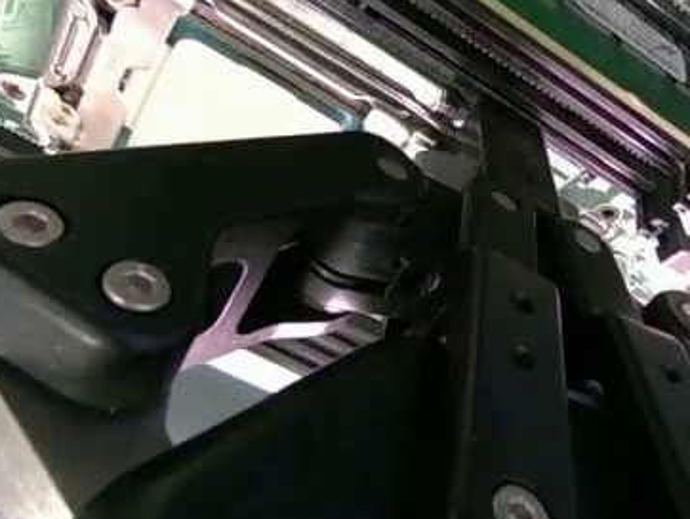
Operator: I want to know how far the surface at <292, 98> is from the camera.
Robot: 154 mm
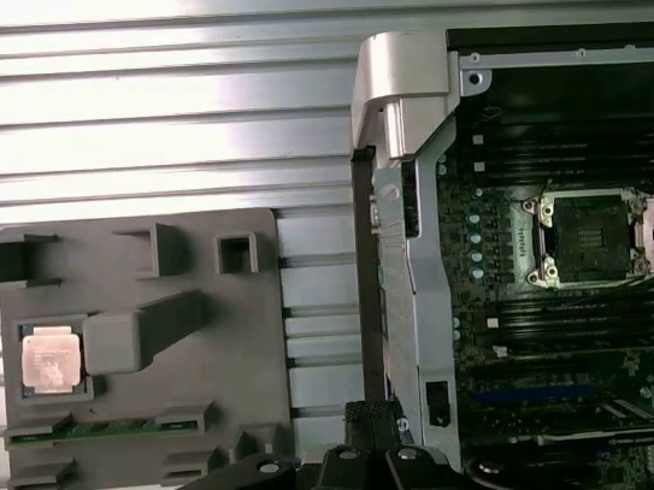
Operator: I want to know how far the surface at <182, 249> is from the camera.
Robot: 378 mm
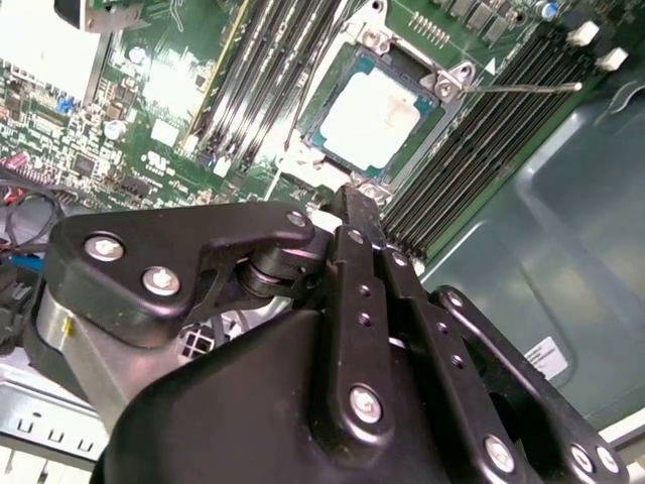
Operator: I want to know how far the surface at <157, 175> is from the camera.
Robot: 244 mm
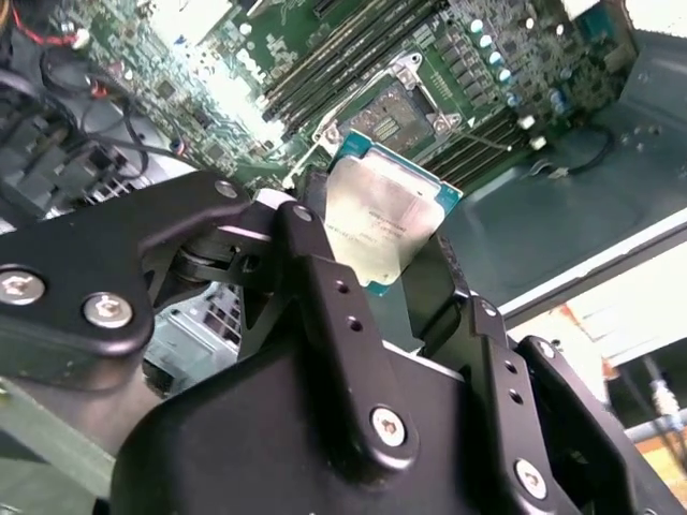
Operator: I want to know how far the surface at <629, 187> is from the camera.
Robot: 251 mm
